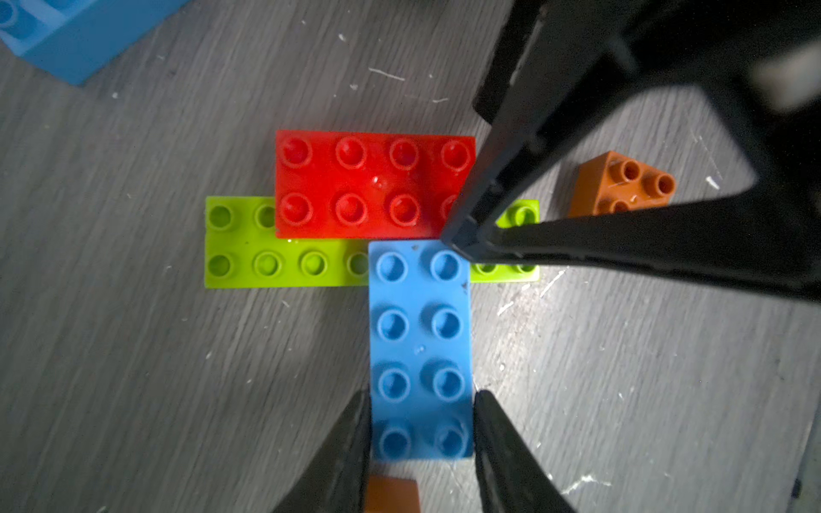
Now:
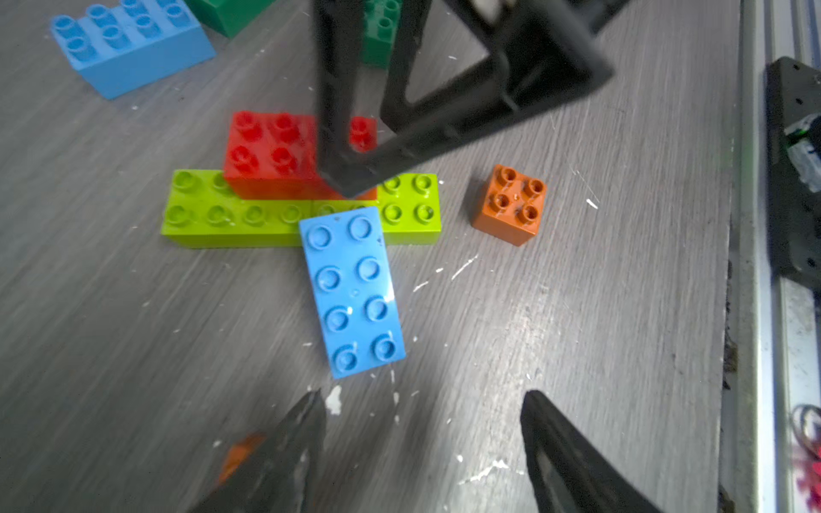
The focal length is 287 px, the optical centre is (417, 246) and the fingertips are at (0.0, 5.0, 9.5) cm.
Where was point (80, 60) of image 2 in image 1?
[17, 37]
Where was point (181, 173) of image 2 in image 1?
[215, 207]
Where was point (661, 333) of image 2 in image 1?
[769, 337]
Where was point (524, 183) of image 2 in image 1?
[647, 180]
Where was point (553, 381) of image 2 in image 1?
[646, 399]
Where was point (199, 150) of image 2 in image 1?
[216, 151]
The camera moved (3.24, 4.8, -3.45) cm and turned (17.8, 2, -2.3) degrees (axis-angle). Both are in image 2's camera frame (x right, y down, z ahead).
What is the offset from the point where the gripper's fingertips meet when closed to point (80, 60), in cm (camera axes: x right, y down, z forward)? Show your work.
Same point in image 1: (17, 37)
Lens distortion: small
With the camera's turn undone = (17, 37) rotated by (-17.8, -2, 2.3) degrees = (61, 132)
Parallax in y = 132 - 60 = 72 px
Pixels from centre = 132 - 246 = -114 px
Depth = (focal length * move down - pixels from centre * move ahead) / parallax = (287 * 4.8 - (-114) * (-3.45)) / 72 = (1377.6 - 393.3) / 72 = 984.3 / 72 = 13.7 cm
Right of the camera ≈ -16.2 cm
Down from the camera ≈ -8.3 cm
Offset = (right, down, depth) - fingertips = (-16.2, -8.3, 13.7) - (0.0, 5.0, 9.5) = (-16.2, -13.3, 4.2) cm
Is that point where the fingertips would close? no
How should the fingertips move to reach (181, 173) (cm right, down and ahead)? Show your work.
Same point in image 1: (215, 207)
Lens distortion: small
With the camera's turn undone = (215, 207) rotated by (-17.8, -2, 2.3) degrees = (199, 288)
Parallax in y = 288 - 173 = 115 px
Pixels from centre = 288 - 246 = 42 px
Depth = (focal length * move down - pixels from centre * move ahead) / parallax = (287 * 4.8 - 42 * (-3.45)) / 115 = (1377.6 - (-144.9)) / 115 = 1522.5 / 115 = 13.2 cm
Right of the camera ≈ -10.9 cm
Down from the camera ≈ -3.1 cm
Offset = (right, down, depth) - fingertips = (-10.9, -3.1, 13.2) - (0.0, 5.0, 9.5) = (-10.9, -8.1, 3.7) cm
Is that point where the fingertips would close? no
